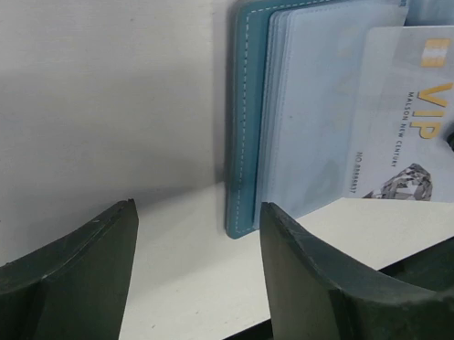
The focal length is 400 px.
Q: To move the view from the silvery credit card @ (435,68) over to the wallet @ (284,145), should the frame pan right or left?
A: Left.
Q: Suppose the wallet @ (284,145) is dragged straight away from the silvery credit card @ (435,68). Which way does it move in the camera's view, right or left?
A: Left.
